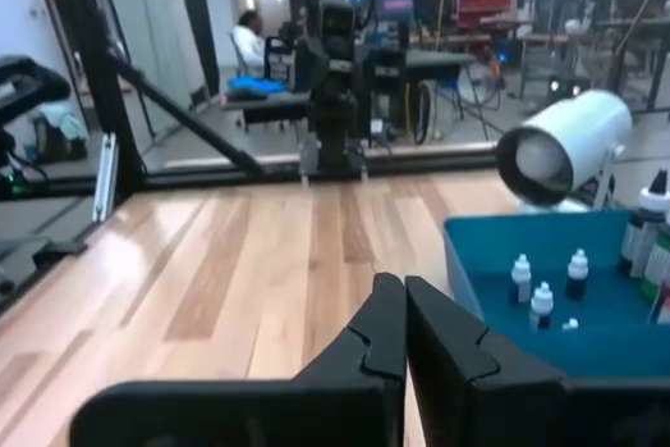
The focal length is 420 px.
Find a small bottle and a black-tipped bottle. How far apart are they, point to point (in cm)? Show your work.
Small bottle: pixel (522, 273), depth ≈ 40.2 cm
Black-tipped bottle: pixel (656, 197), depth ≈ 40.6 cm
Difference across the image ≈ 15.4 cm
Depth difference = 40.6 - 40.2 = 0.4 cm
Distance = √(difference across the image² + depth difference²) = √(15.4² + 0.4²) = 15.4 cm
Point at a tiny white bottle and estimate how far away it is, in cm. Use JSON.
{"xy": [542, 304], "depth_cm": 35.8}
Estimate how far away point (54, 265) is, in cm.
52.1
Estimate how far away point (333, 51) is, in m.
0.546
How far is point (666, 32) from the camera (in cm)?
402.6
